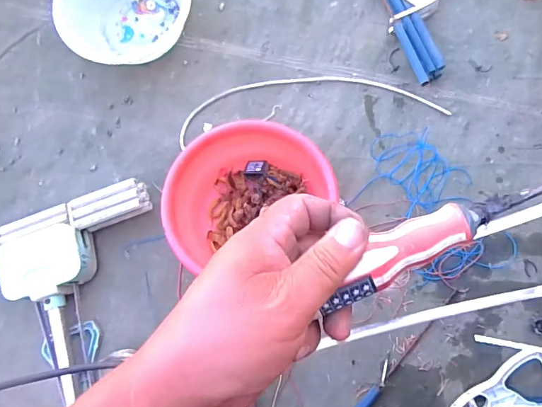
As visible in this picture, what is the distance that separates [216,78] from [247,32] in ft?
0.346

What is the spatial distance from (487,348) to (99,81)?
831mm

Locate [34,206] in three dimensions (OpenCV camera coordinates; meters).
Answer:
(-0.428, 0.006, 0.825)

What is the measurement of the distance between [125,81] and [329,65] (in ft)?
1.266

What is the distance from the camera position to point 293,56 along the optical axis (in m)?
0.787

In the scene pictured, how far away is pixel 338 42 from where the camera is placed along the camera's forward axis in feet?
2.543

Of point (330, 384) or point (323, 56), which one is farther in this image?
point (323, 56)

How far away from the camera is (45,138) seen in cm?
84.0

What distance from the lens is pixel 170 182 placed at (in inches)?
25.62

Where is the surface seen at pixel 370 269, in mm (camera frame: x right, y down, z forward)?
(55, 36, 222)

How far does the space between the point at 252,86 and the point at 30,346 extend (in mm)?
594

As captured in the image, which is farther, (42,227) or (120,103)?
(120,103)

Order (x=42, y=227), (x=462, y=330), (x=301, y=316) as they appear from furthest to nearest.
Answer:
(x=42, y=227), (x=462, y=330), (x=301, y=316)

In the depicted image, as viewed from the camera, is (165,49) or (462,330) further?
(165,49)

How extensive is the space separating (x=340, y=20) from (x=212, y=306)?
717mm

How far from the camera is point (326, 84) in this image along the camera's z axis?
0.757m

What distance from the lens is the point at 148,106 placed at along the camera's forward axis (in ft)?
2.707

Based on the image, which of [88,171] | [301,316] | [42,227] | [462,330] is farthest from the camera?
[88,171]

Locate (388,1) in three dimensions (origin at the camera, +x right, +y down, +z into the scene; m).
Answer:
(0.212, -0.362, 0.730)

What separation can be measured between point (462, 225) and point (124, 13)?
2.795 feet

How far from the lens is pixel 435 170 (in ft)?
2.239

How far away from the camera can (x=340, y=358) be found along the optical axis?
2.200ft

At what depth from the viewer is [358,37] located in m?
0.772
